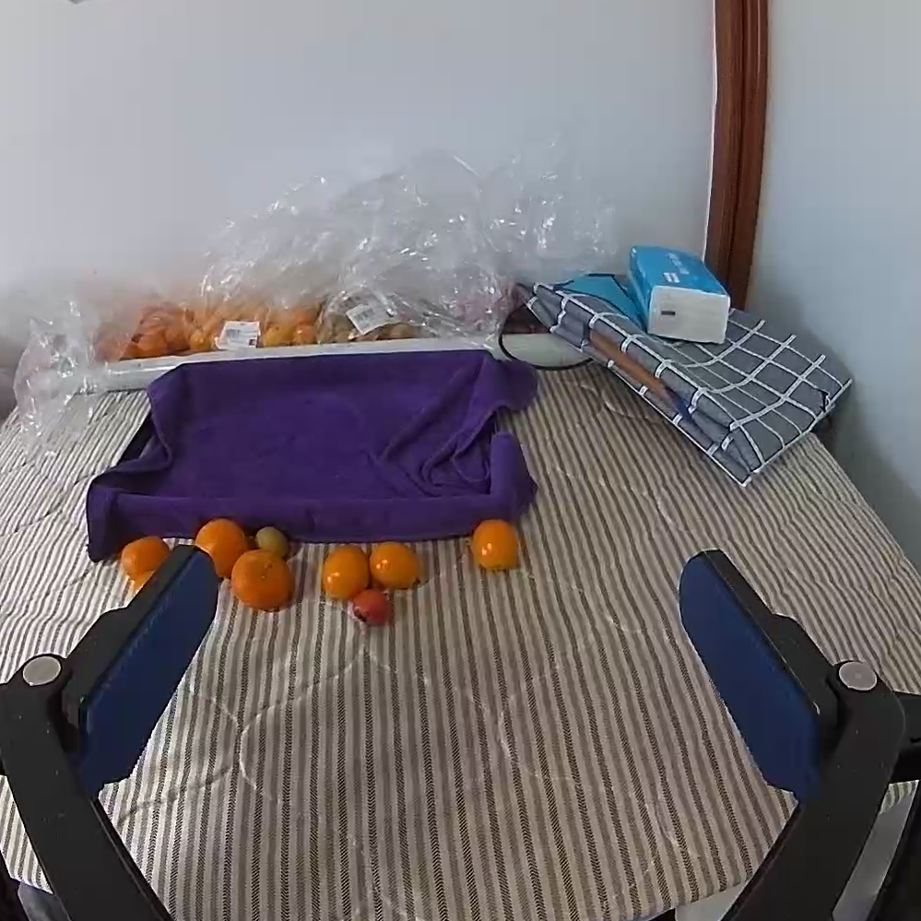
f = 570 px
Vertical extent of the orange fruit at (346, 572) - 0.9 inches
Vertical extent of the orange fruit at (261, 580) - 1.3 inches
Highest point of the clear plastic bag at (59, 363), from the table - 4.8 inches
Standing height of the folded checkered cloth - 2.8 inches
